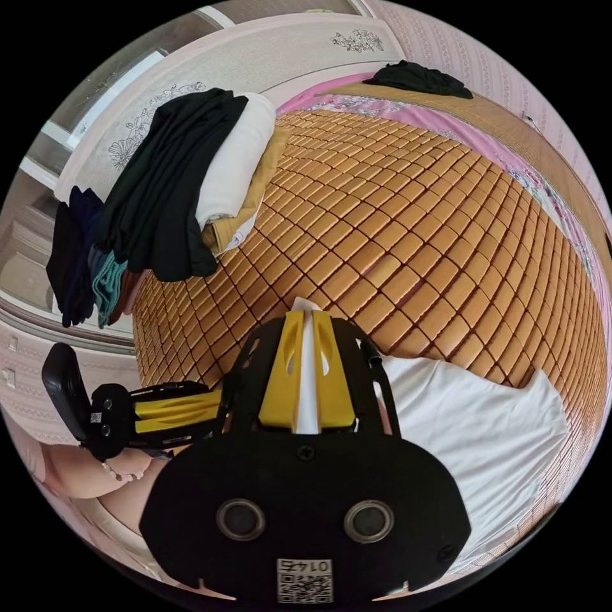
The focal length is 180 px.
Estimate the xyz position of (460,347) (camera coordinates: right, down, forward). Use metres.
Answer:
(0.128, 0.030, 0.113)

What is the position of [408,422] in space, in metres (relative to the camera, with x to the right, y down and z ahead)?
(0.083, 0.089, 0.113)

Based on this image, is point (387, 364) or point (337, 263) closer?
point (387, 364)

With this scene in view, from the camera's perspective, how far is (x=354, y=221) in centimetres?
17.0

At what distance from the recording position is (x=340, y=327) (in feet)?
0.325

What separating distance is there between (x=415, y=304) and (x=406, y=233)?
0.073 meters

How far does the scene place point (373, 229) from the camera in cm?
16.1

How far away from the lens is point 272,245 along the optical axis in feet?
0.656

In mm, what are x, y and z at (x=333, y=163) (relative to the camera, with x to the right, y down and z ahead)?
(41, -213, 205)

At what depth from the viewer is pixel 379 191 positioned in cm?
17.0

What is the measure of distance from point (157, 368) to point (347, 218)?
14.07 inches

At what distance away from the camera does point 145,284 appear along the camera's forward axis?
0.314m

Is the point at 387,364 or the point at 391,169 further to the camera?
the point at 391,169

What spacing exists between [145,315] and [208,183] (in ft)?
0.963

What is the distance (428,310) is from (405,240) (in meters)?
0.070

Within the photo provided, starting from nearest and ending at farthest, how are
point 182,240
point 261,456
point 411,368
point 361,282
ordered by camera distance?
point 261,456 → point 411,368 → point 361,282 → point 182,240

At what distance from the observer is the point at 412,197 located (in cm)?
15.5

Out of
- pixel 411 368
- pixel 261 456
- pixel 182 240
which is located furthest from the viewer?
pixel 182 240

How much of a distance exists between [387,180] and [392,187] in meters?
0.015

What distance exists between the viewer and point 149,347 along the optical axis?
251mm

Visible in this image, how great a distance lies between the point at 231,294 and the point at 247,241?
0.239 feet

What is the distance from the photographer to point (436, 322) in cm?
12.5
